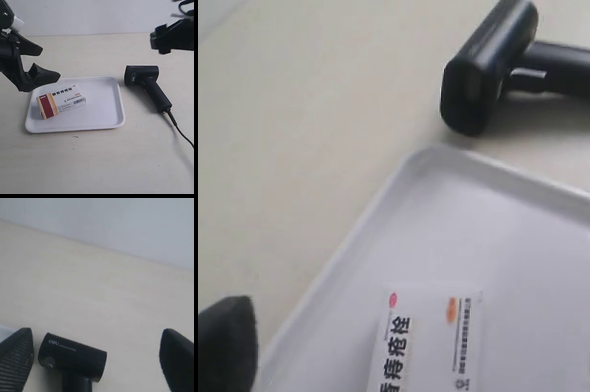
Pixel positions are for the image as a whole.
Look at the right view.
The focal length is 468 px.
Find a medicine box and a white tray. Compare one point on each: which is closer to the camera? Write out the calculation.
Medicine box: at (424, 373), depth: about 23.7 cm
White tray: at (543, 258), depth: about 31.2 cm
Comparison: 23.7 < 31.2
Closer: medicine box
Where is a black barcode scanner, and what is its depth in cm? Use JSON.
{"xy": [505, 62], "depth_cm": 33.1}
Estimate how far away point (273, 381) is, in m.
0.291
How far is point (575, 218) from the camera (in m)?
0.325
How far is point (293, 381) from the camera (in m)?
0.290
